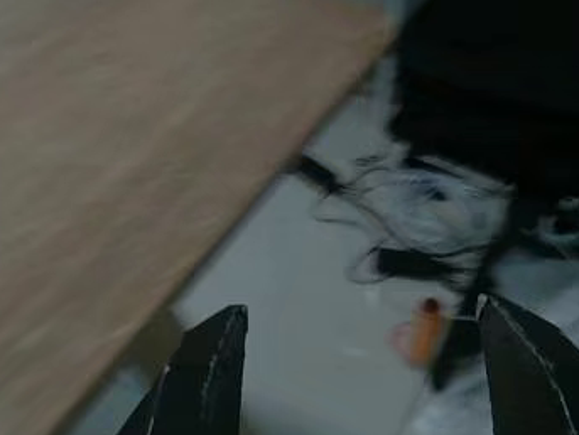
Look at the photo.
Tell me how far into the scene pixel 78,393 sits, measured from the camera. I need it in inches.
8.7 inches
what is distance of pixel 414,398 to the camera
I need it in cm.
101.8 centimetres
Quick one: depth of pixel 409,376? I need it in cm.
104.4 centimetres
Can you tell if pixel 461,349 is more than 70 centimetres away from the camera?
Yes
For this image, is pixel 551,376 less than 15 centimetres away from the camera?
Yes
